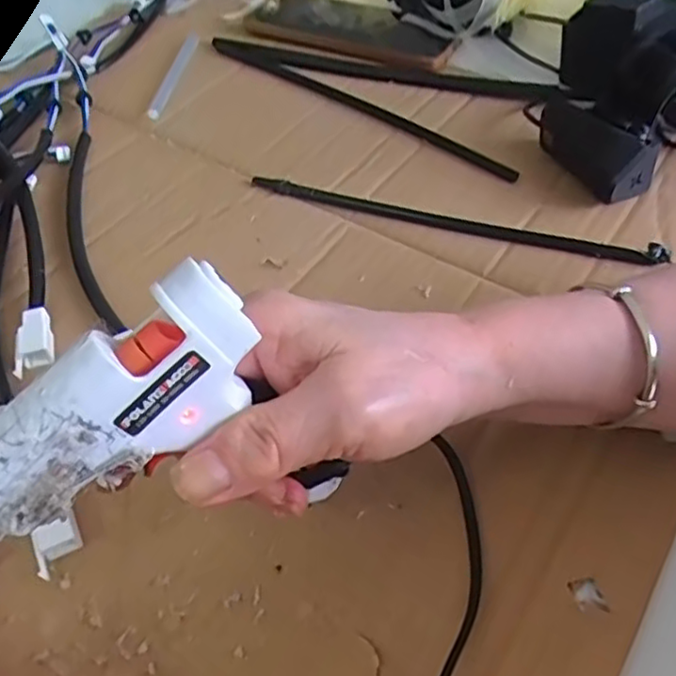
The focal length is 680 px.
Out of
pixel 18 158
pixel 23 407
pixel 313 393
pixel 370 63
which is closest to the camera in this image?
pixel 23 407

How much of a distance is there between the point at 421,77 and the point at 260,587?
39.9cm

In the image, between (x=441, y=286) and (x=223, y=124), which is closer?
(x=441, y=286)

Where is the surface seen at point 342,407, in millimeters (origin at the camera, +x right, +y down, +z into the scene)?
(1, 20, 196)

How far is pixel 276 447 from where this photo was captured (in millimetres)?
194

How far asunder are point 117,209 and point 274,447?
0.278 metres

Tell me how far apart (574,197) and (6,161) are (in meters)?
0.351

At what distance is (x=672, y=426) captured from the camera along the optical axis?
0.271 metres

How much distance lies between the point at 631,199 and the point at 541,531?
8.44 inches

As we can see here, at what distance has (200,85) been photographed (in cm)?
50.8

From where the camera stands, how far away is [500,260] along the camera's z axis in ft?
1.225

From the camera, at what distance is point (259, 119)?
479 mm

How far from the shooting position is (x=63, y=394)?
17.6 cm

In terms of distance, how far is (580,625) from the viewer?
0.253m

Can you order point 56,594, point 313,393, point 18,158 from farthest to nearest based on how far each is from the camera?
point 18,158, point 56,594, point 313,393

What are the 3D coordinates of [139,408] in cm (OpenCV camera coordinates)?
(-5.5, 1.9, 18.6)

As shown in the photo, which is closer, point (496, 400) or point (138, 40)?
point (496, 400)

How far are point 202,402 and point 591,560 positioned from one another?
0.171 m

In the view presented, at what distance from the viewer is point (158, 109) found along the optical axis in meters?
0.490

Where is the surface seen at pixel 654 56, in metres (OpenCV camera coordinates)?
(0.182, -0.162, 0.388)

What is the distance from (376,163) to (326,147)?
0.038m

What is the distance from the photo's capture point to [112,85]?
1.691 feet
